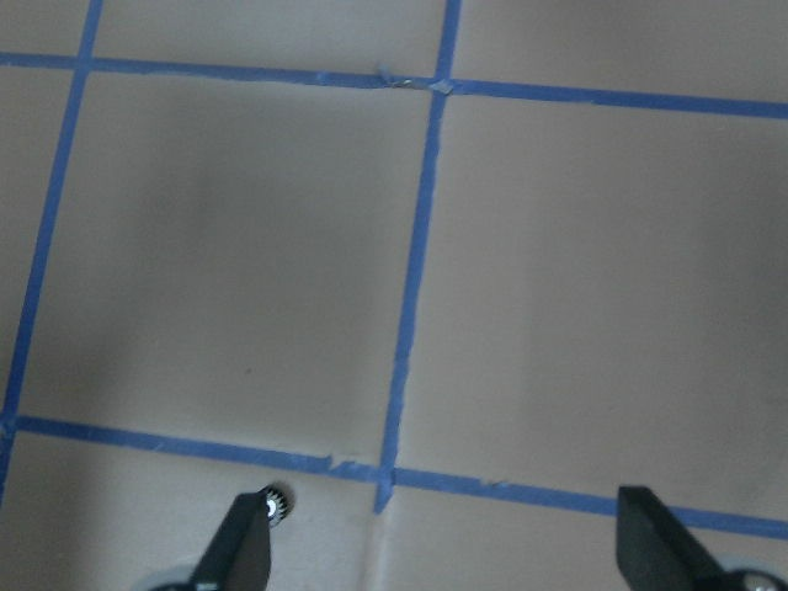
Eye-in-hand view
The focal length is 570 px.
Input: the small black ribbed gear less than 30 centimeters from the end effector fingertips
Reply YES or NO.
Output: YES
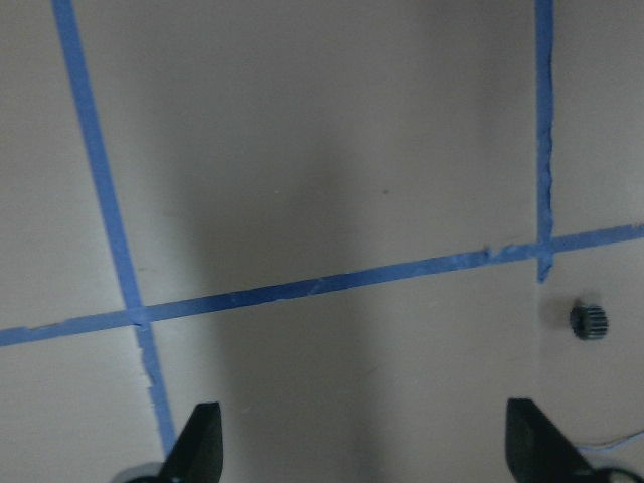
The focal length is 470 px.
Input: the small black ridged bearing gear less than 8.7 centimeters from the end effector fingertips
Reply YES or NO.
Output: NO
